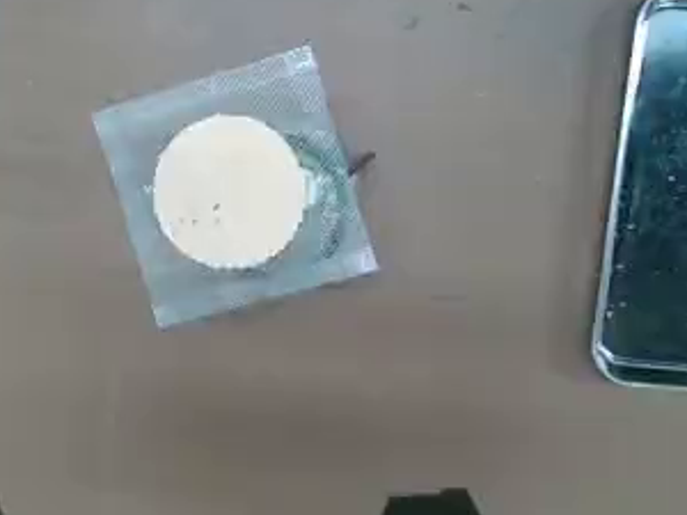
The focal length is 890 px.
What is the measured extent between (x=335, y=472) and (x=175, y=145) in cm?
28.3

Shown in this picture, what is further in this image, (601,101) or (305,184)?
(601,101)

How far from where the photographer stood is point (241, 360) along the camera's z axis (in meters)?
0.620

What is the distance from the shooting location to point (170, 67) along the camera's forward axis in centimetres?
58.4

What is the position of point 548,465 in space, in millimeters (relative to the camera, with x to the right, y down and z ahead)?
(142, 146, 642)

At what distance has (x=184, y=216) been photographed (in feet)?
1.556

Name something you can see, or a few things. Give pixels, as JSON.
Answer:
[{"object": "grey mesh", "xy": [301, 104]}]

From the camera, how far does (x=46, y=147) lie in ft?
1.932

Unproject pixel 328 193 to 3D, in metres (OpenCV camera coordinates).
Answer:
(-0.009, -0.035, 0.481)

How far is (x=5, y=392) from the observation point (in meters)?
0.616

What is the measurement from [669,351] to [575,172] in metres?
0.139

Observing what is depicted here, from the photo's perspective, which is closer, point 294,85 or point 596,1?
point 294,85

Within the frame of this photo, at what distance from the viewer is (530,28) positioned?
0.591 meters

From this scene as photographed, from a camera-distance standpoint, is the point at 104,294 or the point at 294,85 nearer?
the point at 294,85

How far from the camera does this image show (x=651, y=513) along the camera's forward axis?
0.651 meters

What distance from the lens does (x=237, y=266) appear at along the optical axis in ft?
1.583

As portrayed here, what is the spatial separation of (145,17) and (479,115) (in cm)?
23.2

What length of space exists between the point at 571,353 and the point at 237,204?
280 millimetres
